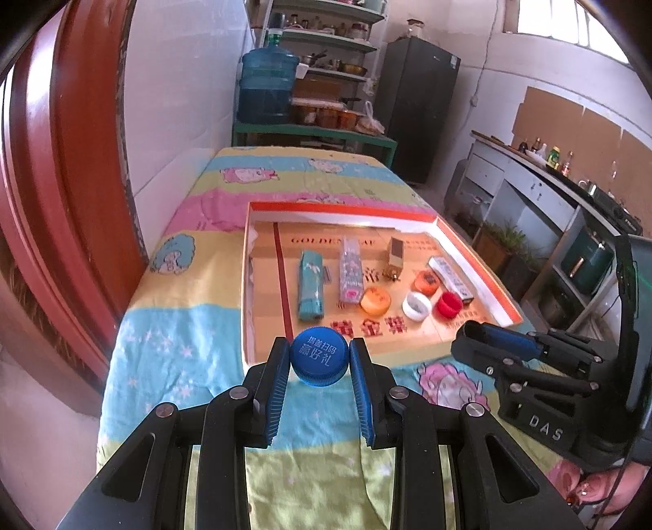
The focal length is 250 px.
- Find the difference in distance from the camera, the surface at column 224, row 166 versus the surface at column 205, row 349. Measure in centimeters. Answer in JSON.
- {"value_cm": 31.0}
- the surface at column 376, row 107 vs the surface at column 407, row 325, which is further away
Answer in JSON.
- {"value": "surface at column 376, row 107"}
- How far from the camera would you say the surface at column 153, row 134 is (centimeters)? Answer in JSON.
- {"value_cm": 21.5}
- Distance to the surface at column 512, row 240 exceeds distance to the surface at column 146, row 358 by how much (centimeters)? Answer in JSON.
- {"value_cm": 96.5}
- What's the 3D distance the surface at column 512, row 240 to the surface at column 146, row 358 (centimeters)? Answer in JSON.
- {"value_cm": 159.0}
